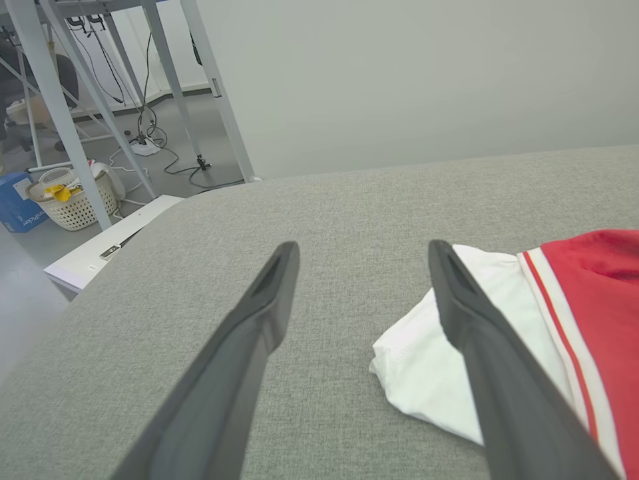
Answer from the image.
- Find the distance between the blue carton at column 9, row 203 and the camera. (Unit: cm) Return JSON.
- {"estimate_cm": 116.8}
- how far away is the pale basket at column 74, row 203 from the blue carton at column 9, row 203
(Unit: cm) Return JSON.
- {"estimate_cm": 29.8}
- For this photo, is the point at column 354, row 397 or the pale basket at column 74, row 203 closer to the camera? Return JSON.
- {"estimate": "point at column 354, row 397"}
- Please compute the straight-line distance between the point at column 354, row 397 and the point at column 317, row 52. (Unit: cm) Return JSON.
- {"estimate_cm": 53.0}
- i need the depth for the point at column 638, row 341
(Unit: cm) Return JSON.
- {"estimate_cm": 15.4}
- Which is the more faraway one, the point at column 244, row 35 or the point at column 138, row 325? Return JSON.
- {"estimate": "point at column 244, row 35"}
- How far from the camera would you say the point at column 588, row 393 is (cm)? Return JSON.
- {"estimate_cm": 14.8}
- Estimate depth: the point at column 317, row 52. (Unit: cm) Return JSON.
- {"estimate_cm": 52.6}
